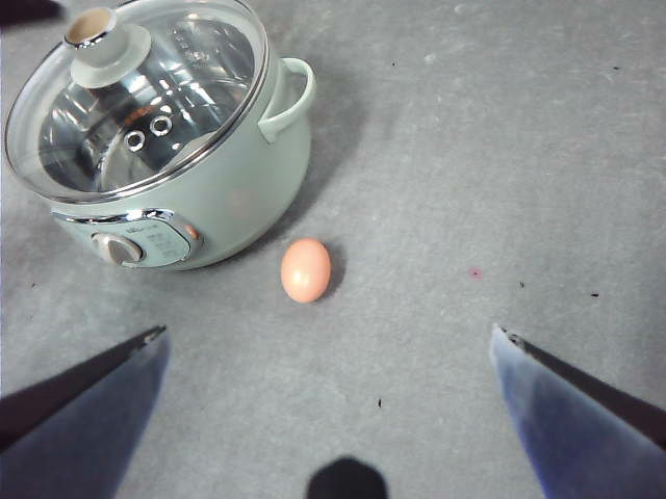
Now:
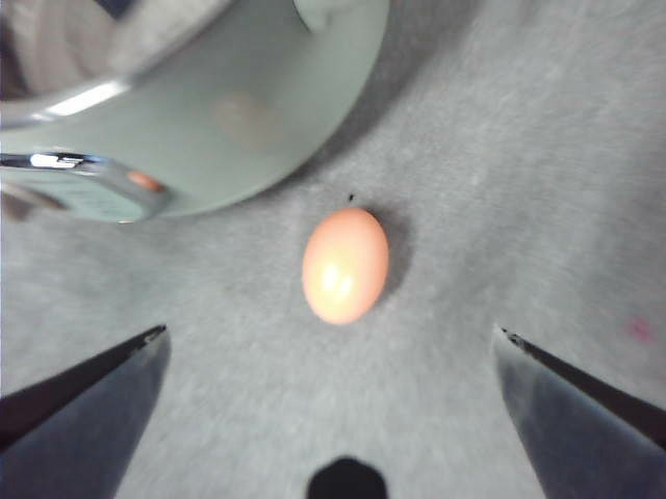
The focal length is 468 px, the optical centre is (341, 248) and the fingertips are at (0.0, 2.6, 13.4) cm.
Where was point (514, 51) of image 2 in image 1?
[384, 152]
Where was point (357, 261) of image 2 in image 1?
[312, 265]
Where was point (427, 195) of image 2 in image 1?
[349, 231]
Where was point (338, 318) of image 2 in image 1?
[304, 299]
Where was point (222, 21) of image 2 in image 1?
[222, 138]
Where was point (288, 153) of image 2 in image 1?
[264, 214]
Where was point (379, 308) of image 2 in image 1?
[330, 297]
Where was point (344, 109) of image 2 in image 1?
[295, 187]
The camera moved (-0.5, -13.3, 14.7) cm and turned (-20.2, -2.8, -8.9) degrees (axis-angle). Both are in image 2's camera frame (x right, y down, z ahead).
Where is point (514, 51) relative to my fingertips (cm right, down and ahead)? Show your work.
In image 1: (384, 152)
Lens distortion: small
Without the rotation = (384, 152) rotated by (20.2, 2.8, 8.9) degrees = (446, -31)
Disparity in y = -31 − 51 = -82 px
Pixels from centre = -31 − 248 = -279 px
Depth = (focal length × move down − pixels from centre × move ahead) ÷ disparity = (468 × (-13.3) − (-279) × 14.7) ÷ (-82) = (-6224.4 − (-4101.3)) ÷ (-82) = -2123.1 ÷ (-82) = 25.9 cm
Right of the camera = (x − centre x) × depth ÷ focal length = (514 − 341) × 25.9 ÷ 468 = 9.6 cm
Down from the camera = (y − centre y) × depth ÷ focal length = (51 − 248) × 25.9 ÷ 468 = -10.9 cm
From the fingertips = (right, down, depth) − fingertips = (9.6, -10.9, 25.9) − (0.0, 2.6, 13.4) = (9.6, -13.5, 12.5) cm
Is that point where the fingertips would close? no
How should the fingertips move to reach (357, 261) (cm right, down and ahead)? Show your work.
In image 1: (312, 265)
Lens distortion: small
Without the rotation = (312, 265) rotated by (20.2, 2.8, 8.9) degrees = (345, 92)
Disparity in y = 92 − 261 = -169 px
Pixels from centre = 92 − 248 = -156 px
Depth = (focal length × move down − pixels from centre × move ahead) ÷ disparity = (468 × (-13.3) − (-156) × 14.7) ÷ (-169) = (-6224.4 − (-2293.2)) ÷ (-169) = -3931.2 ÷ (-169) = 23.3 cm
Right of the camera = (x − centre x) × depth ÷ focal length = (357 − 341) × 23.3 ÷ 468 = 0.8 cm
Down from the camera = (y − centre y) × depth ÷ focal length = (261 − 248) × 23.3 ÷ 468 = 0.6 cm
From the fingertips = (right, down, depth) − fingertips = (0.8, 0.6, 23.3) − (0.0, 2.6, 13.4) = (0.8, -2.0, 9.9) cm
Is that point where the fingertips would close? no
